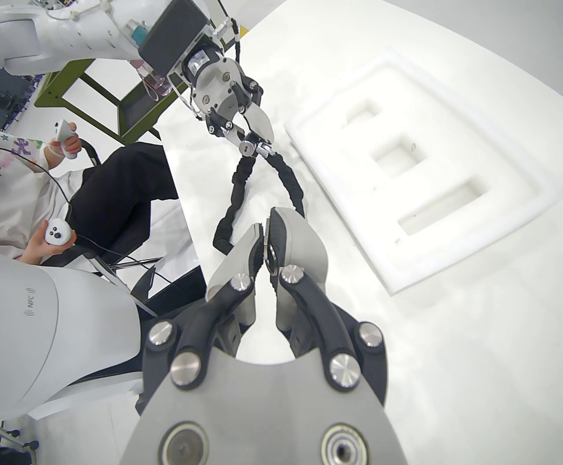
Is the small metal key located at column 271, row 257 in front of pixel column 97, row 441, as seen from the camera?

Yes.

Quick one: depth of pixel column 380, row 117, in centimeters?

29.6

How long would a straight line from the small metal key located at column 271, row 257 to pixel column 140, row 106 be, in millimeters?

1354

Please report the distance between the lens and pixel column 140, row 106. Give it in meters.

1.081

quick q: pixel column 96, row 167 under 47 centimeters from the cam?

No.

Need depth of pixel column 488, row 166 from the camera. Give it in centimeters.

22.3

